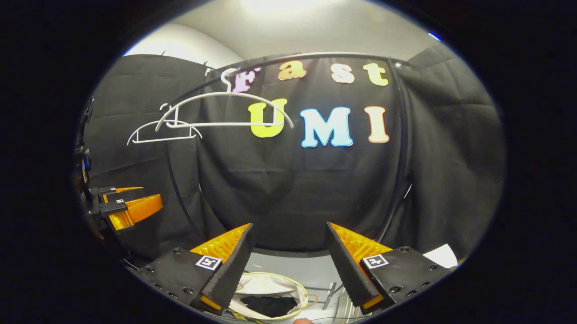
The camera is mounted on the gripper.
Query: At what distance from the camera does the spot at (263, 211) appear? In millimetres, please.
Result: The depth is 988 millimetres.
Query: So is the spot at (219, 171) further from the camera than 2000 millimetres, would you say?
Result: no
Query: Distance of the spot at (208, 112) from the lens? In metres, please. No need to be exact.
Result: About 0.94 metres.
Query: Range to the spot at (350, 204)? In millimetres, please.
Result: Around 917 millimetres.
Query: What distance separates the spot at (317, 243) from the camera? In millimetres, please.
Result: Looks like 1011 millimetres.
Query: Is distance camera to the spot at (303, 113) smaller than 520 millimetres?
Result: no
